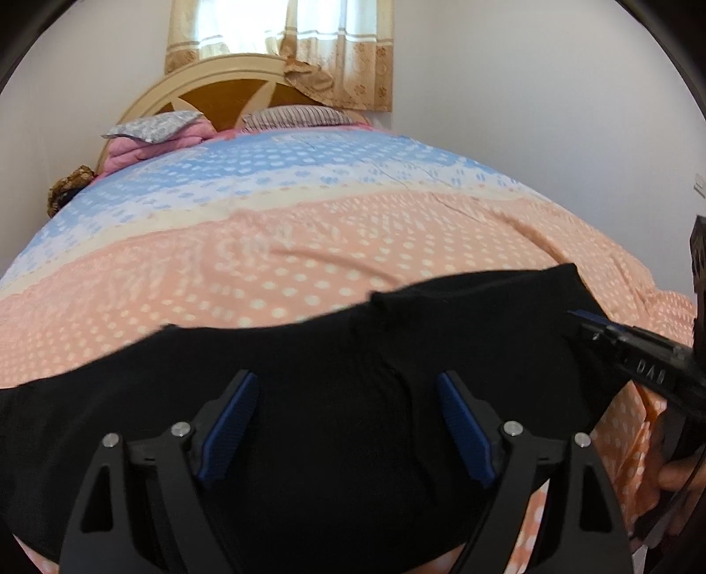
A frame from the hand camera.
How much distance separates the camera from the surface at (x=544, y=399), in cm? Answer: Approx. 11.1 centimeters.
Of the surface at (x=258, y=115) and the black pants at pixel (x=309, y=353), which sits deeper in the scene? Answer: The surface at (x=258, y=115).
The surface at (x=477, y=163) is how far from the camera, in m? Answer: Approx. 0.672 meters.
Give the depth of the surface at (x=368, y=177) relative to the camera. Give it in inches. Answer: Approx. 17.4 inches.
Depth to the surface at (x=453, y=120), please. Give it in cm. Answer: Approx. 132.7 centimeters.
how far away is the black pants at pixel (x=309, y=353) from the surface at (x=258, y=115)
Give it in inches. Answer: Approx. 58.7 inches.
